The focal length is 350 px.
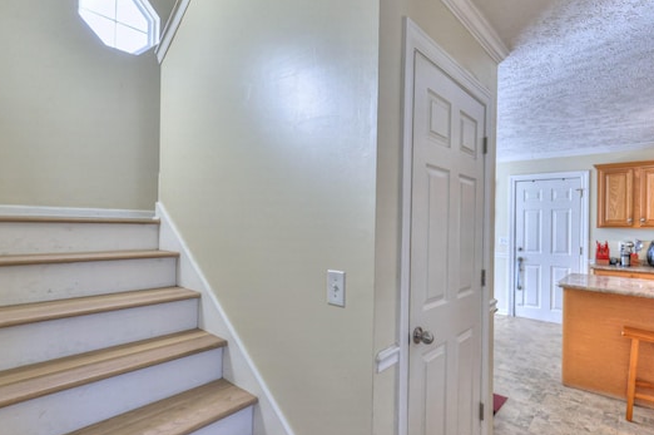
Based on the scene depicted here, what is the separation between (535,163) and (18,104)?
19.3 feet

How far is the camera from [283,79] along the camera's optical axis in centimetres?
149

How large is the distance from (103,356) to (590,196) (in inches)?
220

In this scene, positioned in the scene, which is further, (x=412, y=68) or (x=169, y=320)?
(x=169, y=320)

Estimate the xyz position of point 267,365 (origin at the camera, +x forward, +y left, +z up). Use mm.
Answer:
(1501, 259, -646)

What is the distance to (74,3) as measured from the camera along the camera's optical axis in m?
2.60

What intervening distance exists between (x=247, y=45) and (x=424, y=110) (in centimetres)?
92

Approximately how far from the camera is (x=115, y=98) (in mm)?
2763

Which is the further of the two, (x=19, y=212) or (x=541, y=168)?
(x=541, y=168)

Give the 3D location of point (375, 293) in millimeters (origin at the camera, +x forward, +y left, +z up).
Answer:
(1152, -162, -256)

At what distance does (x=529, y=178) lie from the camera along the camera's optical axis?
515 centimetres

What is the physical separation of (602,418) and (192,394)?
2841mm

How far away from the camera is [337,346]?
1.24 m

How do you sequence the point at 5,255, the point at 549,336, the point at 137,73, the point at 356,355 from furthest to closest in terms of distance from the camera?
the point at 549,336
the point at 137,73
the point at 5,255
the point at 356,355

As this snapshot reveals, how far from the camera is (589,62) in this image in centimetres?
227

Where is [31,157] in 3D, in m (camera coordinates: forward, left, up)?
(2.42, 2.04, 0.41)

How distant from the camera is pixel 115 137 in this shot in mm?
2768

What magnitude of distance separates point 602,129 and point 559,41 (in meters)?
2.42

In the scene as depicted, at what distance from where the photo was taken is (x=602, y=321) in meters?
2.86

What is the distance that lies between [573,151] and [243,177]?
4.95 meters

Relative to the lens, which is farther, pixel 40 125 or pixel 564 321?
pixel 564 321

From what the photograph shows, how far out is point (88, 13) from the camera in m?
2.70

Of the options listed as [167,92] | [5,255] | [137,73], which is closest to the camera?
[5,255]
